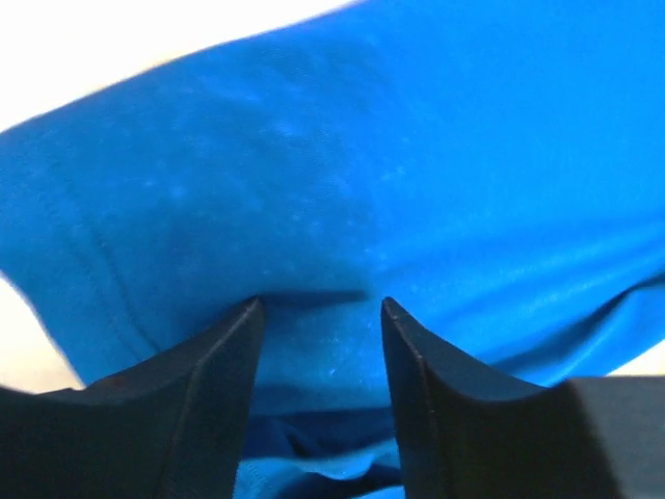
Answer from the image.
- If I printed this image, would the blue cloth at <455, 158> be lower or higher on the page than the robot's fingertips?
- Higher
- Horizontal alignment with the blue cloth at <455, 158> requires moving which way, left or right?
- Right
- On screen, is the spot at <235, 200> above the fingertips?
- Yes
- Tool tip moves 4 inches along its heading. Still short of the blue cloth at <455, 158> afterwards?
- No
